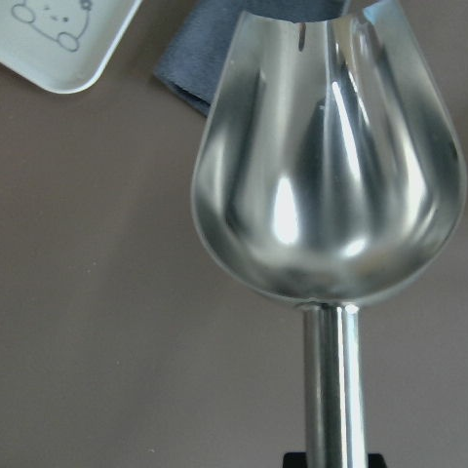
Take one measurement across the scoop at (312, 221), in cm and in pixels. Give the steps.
Real size: about 8.5 cm
Edge pixels: (193, 184), (431, 259)
Size in the image = sqrt((431 - 193)^2 + (259 - 184)^2) = 250 px
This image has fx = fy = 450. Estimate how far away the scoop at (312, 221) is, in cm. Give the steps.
Distance from the camera = focal length * real size / size in the image = 450 * 8.5 / 250 = 15.3 cm
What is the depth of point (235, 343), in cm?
41.5
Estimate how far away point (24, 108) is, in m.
0.377
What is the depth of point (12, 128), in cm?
37.9
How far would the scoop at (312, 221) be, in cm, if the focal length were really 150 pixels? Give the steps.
Distance from the camera = focal length * real size / size in the image = 150 * 8.5 / 250 = 5.1 cm
